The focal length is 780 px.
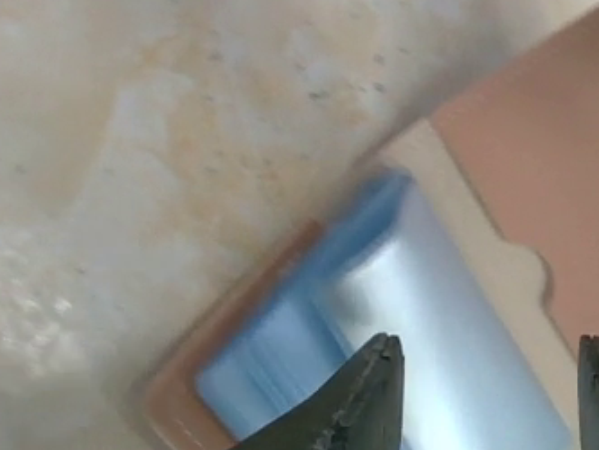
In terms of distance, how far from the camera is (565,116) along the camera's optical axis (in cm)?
19.7

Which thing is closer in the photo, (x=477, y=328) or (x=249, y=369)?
(x=249, y=369)

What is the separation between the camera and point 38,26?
157mm

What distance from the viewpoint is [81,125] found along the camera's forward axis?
159 mm

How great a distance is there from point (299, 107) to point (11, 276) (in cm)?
7.3

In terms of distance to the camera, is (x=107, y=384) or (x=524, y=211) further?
(x=524, y=211)

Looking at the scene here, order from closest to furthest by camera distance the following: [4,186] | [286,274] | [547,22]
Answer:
[4,186]
[286,274]
[547,22]

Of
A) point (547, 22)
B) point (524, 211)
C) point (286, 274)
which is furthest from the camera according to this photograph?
point (547, 22)

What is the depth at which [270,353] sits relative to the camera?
0.159 m

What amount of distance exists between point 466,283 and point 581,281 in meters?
0.042

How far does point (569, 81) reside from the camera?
0.640ft

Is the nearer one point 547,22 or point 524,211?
point 524,211

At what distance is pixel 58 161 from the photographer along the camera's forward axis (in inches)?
6.13

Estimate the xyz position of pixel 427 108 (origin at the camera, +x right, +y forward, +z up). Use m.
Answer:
(0.035, 0.215, 0.032)

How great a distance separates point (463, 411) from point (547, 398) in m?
0.049

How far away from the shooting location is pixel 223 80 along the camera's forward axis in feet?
0.584

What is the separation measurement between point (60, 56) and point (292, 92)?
5.1cm

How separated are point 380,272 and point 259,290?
0.026 meters

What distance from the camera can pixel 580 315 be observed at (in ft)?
0.700

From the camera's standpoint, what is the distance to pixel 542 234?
20.4 cm

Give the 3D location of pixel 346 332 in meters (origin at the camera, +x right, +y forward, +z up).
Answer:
(0.010, 0.166, -0.023)

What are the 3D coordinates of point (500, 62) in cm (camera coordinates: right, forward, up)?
(6.2, 23.7, 5.1)

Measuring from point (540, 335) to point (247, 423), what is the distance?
98 mm
